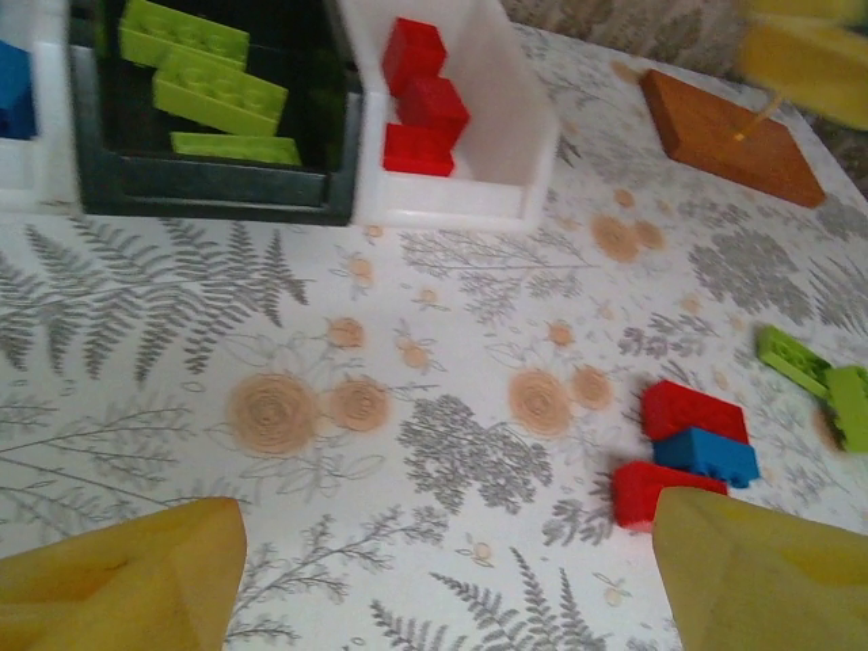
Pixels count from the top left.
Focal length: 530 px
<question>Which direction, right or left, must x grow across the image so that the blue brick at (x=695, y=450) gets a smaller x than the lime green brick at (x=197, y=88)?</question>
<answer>left</answer>
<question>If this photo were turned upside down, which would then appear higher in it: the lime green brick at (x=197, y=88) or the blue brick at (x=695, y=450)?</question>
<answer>the blue brick</answer>
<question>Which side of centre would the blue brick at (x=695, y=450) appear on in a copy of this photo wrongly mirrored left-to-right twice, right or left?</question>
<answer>right</answer>
